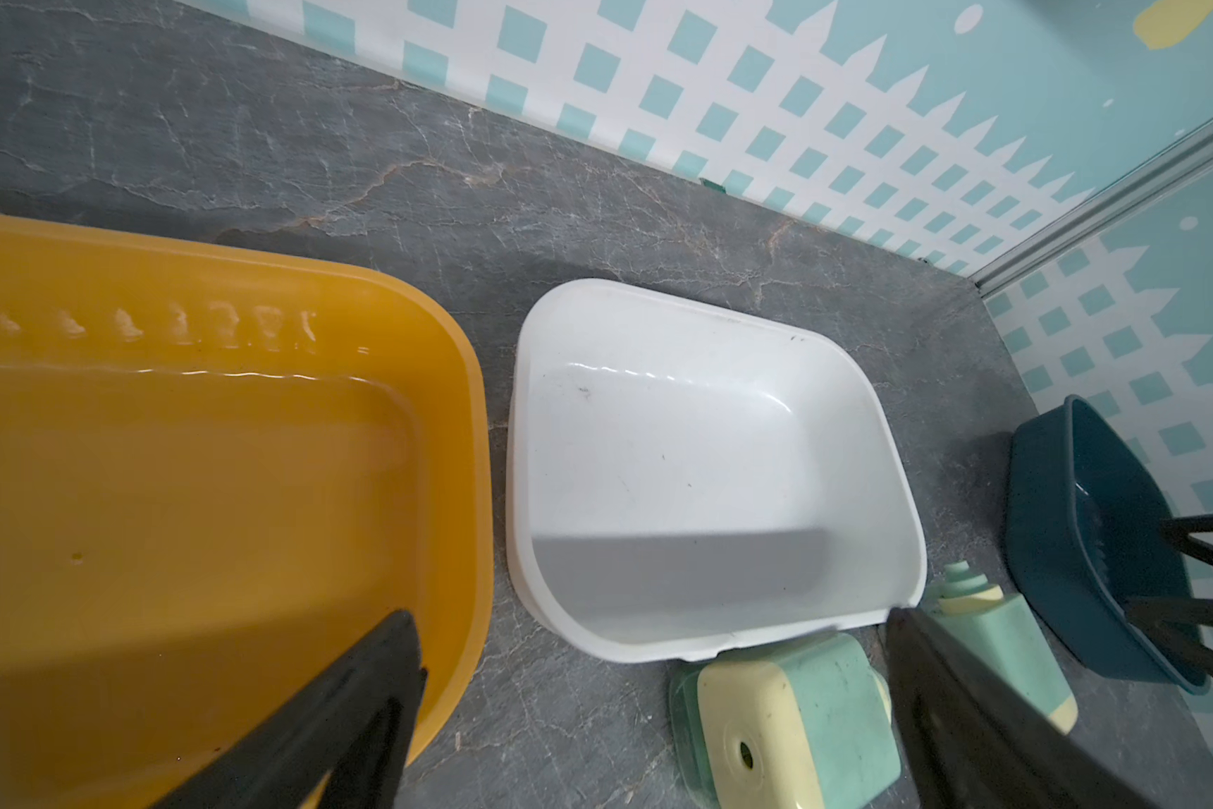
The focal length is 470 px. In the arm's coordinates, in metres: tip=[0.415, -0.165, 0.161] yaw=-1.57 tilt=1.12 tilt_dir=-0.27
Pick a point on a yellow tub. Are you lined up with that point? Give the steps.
Yellow tub: pixel (230, 472)
Going straight down, the gripper lands at: (488, 675)
Offset right in the picture ≈ -0.114 m
Offset up in the picture ≈ 0.063 m
Picture right, in the arm's axes = (cos(yaw), sin(yaw)) = (cos(-1.57), sin(-1.57)) = (0.001, -1.000)
Picture up, in the arm's axes = (-sin(yaw), cos(yaw)) = (1.000, 0.001)
Move = offset right × picture right + offset up × picture up = -0.114 × (0.001, -1.000) + 0.063 × (1.000, 0.001) = (0.063, 0.114) m
New position = tip + move = (0.415, -0.165) + (0.063, 0.114) = (0.478, -0.051) m
Distance to move = √(0.063² + 0.114²) = 0.130 m
Lined up (within 0.02 m)? 0.130 ≥ 0.02, so no
